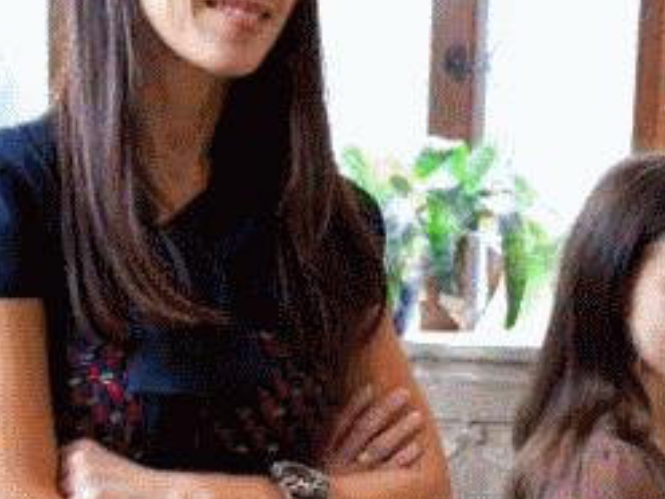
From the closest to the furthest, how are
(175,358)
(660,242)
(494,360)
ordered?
(175,358), (660,242), (494,360)

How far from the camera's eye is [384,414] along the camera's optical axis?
107 cm

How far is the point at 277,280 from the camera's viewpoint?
1.02m

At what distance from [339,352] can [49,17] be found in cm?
304

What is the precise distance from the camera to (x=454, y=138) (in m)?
3.79

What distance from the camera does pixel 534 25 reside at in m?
3.80

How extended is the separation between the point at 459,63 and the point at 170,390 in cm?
289

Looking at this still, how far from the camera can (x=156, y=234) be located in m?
0.99

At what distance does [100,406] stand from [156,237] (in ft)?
0.37

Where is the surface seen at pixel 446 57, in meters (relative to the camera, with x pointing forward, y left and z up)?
(3.77, -0.28, 0.46)

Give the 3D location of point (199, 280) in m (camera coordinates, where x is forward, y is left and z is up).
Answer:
(0.99, 0.09, -0.02)

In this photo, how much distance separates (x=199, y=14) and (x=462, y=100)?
9.38 feet

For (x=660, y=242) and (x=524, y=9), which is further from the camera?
(x=524, y=9)

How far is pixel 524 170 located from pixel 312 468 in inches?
113

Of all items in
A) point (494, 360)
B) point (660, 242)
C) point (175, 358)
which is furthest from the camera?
point (494, 360)

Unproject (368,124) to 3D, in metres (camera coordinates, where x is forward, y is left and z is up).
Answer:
(3.91, -0.09, 0.31)

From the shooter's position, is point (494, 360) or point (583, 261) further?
point (494, 360)

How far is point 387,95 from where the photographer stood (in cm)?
389

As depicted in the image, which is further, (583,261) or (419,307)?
(419,307)

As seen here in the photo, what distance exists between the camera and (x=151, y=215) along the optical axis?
3.27 ft

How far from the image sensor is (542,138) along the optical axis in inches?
151

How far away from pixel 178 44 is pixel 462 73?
2.86 metres

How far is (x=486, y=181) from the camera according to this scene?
11.7ft
